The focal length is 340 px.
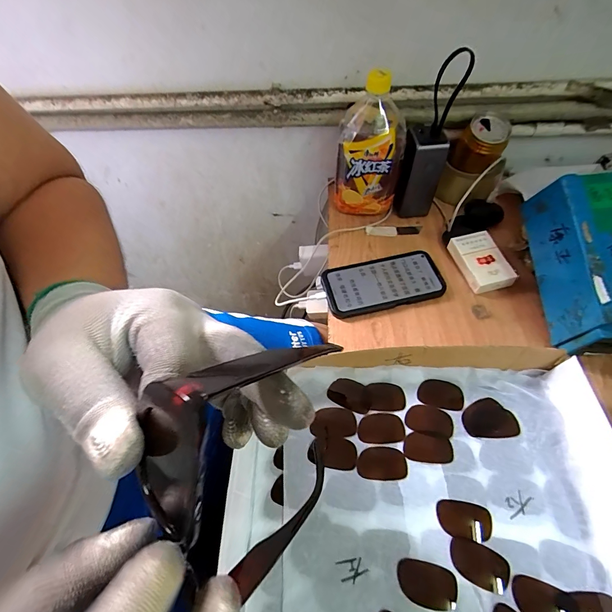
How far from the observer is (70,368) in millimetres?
143

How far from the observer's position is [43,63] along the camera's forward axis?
495mm

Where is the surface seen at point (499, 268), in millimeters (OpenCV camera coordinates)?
(272, -53, 482)

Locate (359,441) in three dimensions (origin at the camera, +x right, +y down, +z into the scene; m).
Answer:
(0.057, 0.145, 0.368)

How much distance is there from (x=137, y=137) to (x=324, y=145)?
322mm

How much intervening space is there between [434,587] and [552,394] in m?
0.232

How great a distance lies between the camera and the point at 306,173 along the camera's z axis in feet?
2.102

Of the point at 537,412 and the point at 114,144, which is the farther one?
the point at 114,144

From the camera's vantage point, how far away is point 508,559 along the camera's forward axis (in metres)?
0.311

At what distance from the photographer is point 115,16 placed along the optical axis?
18.01 inches

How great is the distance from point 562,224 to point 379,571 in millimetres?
418

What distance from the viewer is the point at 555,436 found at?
359mm

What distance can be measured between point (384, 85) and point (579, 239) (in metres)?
0.288

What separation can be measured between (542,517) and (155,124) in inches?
28.05

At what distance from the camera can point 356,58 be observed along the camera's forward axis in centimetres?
45.6

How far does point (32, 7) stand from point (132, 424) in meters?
0.612

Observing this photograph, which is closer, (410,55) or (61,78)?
(61,78)

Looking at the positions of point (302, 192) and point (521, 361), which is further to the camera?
point (302, 192)

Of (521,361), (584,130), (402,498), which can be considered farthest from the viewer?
(584,130)

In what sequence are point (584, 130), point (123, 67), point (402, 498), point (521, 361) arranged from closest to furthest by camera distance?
point (402, 498), point (521, 361), point (123, 67), point (584, 130)

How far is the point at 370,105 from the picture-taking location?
1.615 feet

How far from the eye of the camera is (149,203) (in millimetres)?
703

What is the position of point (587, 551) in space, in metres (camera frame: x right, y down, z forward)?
(0.254, 0.222, 0.310)
